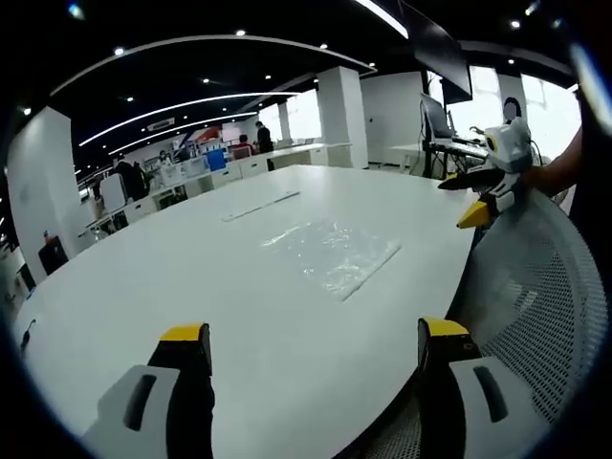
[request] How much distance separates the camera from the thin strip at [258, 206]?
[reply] Maybe 0.669 metres.
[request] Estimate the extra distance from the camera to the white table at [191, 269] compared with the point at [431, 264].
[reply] The white table at [191, 269] is 0.078 metres farther back.
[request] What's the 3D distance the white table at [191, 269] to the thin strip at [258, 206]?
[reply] Estimated: 0.350 metres.
